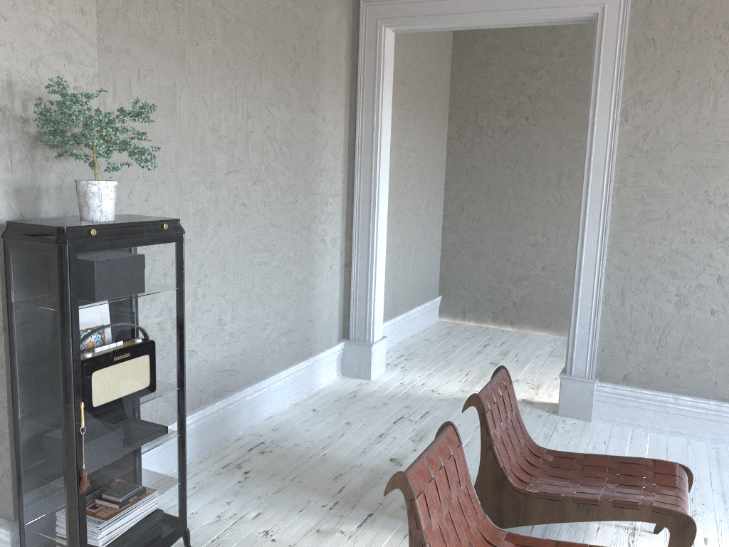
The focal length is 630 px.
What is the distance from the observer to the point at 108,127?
7.02 feet

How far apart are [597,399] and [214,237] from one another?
9.27ft

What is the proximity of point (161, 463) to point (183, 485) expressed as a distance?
0.65ft

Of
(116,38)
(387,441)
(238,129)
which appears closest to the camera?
(116,38)

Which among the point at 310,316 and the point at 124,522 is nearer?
the point at 124,522

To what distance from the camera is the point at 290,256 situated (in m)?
4.40

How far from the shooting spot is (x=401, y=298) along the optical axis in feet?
20.9

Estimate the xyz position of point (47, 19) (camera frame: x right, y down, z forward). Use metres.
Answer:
(-1.28, -0.95, 2.35)

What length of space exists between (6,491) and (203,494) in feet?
3.36

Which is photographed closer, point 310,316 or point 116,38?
point 116,38

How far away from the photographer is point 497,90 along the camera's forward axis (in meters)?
6.81

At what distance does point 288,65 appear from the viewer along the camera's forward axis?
4149mm

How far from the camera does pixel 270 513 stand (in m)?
3.11

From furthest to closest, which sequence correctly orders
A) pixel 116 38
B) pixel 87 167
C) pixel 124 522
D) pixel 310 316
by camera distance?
pixel 310 316
pixel 116 38
pixel 87 167
pixel 124 522

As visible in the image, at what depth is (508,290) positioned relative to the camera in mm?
7041

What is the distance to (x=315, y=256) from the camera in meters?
4.72

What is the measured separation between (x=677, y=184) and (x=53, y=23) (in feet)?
11.8

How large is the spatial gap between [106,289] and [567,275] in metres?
5.39

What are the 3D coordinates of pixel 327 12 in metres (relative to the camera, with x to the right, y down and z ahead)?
(-0.46, -1.87, 4.52)

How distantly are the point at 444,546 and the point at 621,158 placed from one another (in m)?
2.99

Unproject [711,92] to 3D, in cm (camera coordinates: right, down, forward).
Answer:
(200, -113, 395)

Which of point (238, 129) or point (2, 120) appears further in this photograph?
point (238, 129)

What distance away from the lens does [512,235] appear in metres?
6.95
